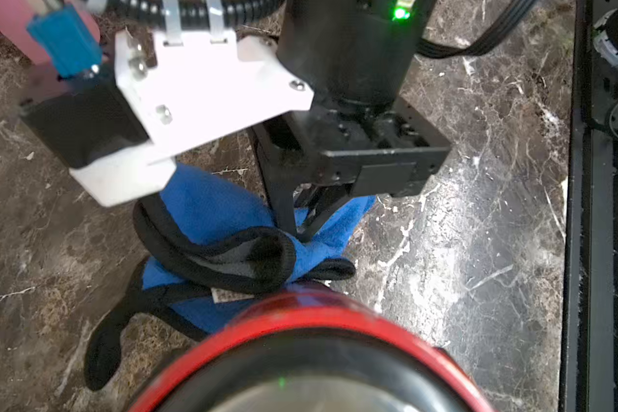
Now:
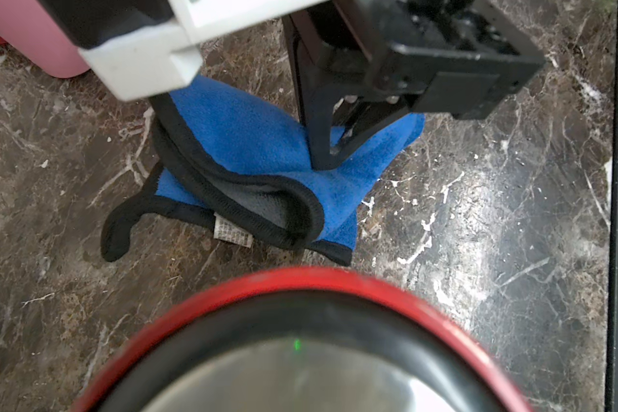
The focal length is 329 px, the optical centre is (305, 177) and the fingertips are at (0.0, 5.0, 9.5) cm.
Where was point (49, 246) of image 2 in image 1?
[31, 239]
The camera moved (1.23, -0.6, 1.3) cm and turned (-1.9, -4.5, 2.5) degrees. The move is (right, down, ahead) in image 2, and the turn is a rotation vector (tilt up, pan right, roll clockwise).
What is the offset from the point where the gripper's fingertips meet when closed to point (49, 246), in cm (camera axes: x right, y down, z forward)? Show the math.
In image 1: (31, 239)
Lens distortion: small
With the camera's turn undone = (31, 239) rotated by (1.9, 4.5, -2.5) degrees = (76, 235)
Disparity in x = 76 - 49 = 27 px
Pixels from centre = 76 - 305 = -229 px
Depth = (focal length * move right - pixels from centre * move ahead) / disparity = (329 * 1.23 - (-229) * 1.3) / 27 = (404.67 - (-297.7)) / 27 = 702.37 / 27 = 26.0 cm
Right of the camera ~ -20.3 cm
Down from the camera ~ 5.2 cm
Offset = (right, down, depth) - fingertips = (-20.3, 5.2, 26.0) - (0.0, 5.0, 9.5) = (-20.3, 0.2, 16.5) cm
Between the fingers? no
